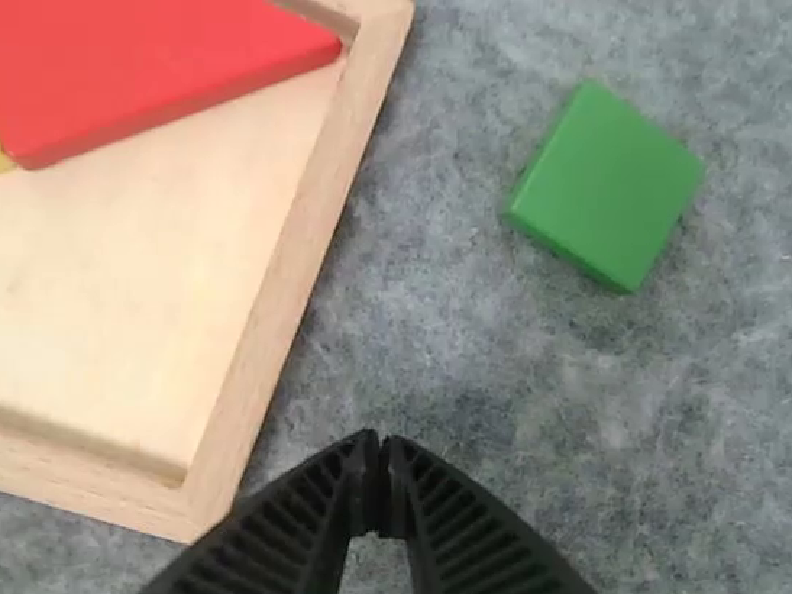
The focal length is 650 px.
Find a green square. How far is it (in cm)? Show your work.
Pixel: (608, 186)
Endpoints: (563, 257), (649, 121)
Span in pixels = √((649 - 563)² + (257 - 121)²) = 161 px
Actual span ≈ 3.8 cm
Depth = focal length · actual span / span in pixels = 650 · 3.8 / 161 = 15.3 cm
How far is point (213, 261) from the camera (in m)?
0.137
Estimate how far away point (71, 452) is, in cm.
12.6
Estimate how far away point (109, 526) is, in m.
0.133
